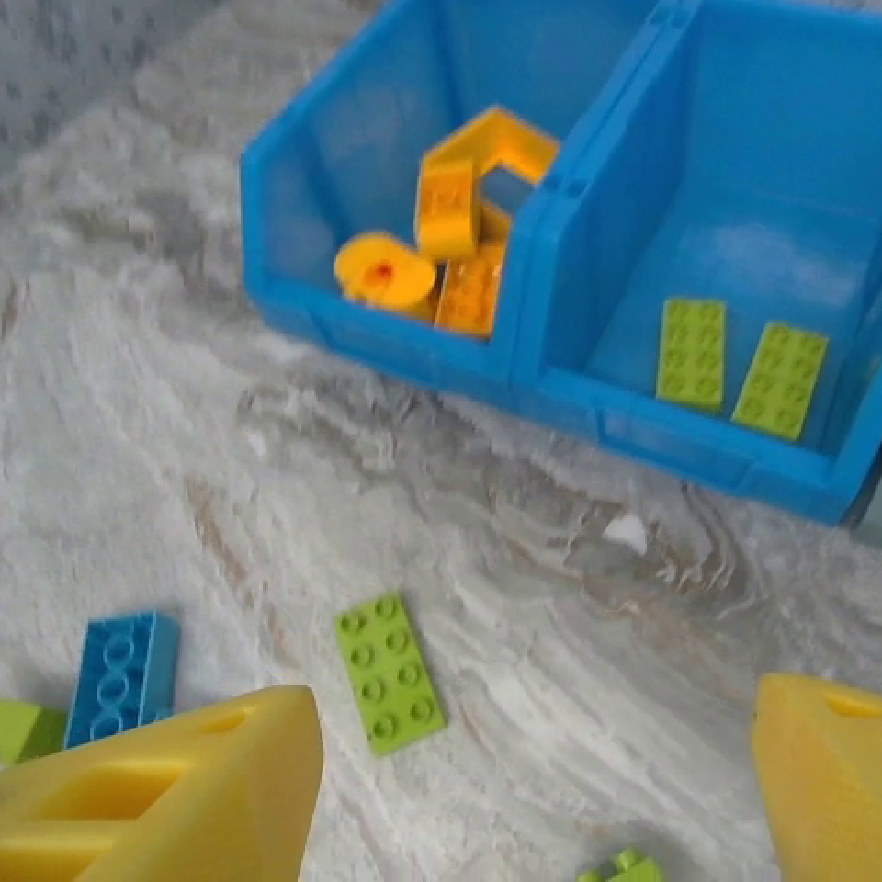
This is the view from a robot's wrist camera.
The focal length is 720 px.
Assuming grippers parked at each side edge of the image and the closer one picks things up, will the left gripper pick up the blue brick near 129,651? yes
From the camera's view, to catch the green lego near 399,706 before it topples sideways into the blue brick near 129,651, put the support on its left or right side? left
